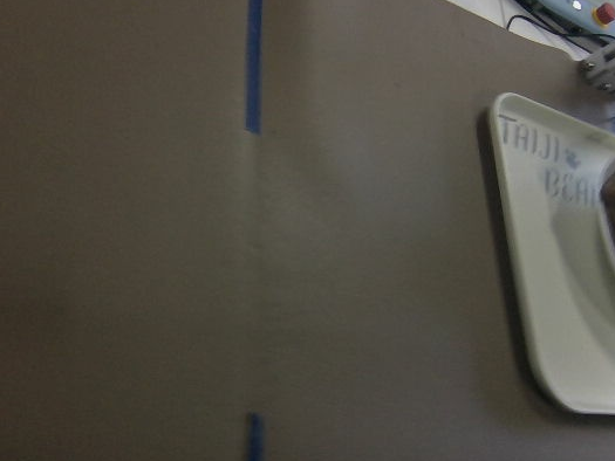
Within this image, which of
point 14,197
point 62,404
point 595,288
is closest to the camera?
point 62,404

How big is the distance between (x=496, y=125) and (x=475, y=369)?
0.623 ft

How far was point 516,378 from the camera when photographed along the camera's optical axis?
0.330m

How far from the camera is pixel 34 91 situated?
30.7 cm

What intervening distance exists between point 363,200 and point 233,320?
113 mm

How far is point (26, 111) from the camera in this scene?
11.86 inches

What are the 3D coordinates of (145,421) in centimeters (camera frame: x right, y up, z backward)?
(-7.8, -9.2, -26.3)

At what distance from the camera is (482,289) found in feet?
1.137

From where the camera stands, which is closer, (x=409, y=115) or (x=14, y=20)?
(x=14, y=20)

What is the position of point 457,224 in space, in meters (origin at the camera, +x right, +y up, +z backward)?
(0.099, 0.004, -0.360)

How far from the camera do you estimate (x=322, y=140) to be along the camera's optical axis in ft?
1.123

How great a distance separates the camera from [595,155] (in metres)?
0.468

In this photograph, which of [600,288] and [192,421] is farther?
[600,288]

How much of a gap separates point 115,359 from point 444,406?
177 millimetres

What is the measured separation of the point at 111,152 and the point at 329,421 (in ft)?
0.618

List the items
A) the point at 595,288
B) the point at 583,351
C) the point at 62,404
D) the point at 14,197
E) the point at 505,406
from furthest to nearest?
the point at 595,288 > the point at 583,351 > the point at 505,406 > the point at 14,197 > the point at 62,404

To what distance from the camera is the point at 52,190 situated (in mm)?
288

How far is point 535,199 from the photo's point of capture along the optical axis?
41.4 cm

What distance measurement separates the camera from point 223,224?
11.92 inches

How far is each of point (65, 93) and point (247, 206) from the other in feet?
0.407

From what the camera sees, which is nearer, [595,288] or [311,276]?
[311,276]

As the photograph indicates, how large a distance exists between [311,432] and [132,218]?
146mm

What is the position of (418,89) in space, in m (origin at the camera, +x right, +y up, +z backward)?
(0.082, 0.104, -0.400)
